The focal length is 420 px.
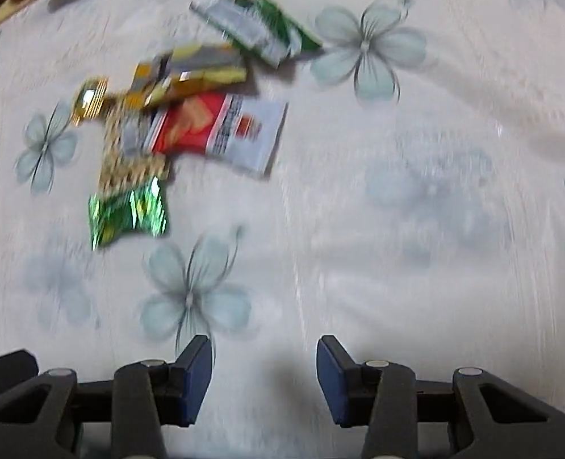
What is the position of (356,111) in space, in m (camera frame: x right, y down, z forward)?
(0.043, -0.068, 0.235)

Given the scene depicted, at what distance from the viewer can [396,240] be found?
0.714 feet

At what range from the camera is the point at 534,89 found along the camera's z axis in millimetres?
207

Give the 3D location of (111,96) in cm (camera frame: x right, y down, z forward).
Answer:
(-12.0, -9.4, 27.2)

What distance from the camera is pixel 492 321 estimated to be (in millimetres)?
196

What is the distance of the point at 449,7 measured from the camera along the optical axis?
230 mm

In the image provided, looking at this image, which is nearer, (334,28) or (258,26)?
(258,26)

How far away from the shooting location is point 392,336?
0.210m

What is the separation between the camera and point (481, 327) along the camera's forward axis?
19.7cm

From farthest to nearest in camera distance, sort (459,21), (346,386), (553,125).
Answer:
(459,21) > (553,125) > (346,386)

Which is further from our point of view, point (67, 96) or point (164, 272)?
point (67, 96)

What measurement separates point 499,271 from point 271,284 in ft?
0.406

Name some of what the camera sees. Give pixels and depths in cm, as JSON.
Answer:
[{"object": "red packet", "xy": [222, 134], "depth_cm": 24.1}, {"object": "green candy", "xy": [129, 212], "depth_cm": 25.3}]

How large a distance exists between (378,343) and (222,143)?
0.461ft

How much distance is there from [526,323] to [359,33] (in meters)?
0.195

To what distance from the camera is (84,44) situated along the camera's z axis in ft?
1.007

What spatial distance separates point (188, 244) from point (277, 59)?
121mm

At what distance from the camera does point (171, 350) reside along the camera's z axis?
0.789ft
